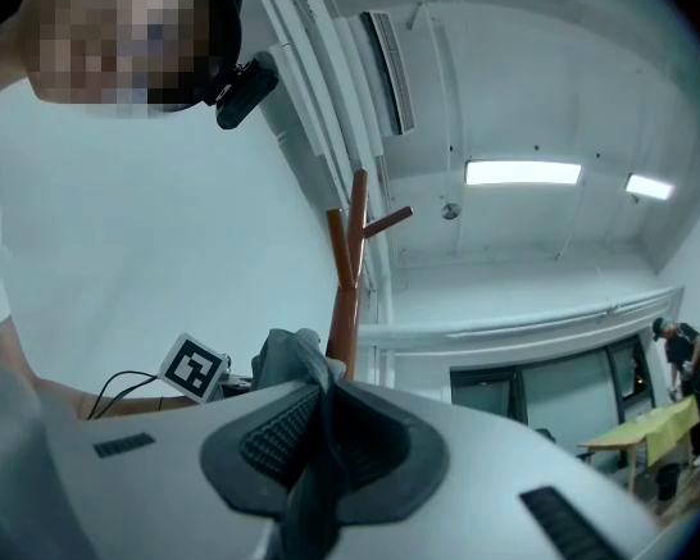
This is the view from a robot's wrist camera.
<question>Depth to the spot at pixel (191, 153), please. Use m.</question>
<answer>0.493 meters.</answer>
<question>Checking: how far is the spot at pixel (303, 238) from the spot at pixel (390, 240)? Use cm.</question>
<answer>127.2 centimeters.</answer>
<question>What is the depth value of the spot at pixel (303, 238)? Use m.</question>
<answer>1.313 meters.</answer>
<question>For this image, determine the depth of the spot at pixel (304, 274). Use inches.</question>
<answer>50.7 inches.</answer>
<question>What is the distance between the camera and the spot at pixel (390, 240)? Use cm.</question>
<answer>227.9 centimeters.</answer>
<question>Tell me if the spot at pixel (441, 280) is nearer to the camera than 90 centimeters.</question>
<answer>No.</answer>
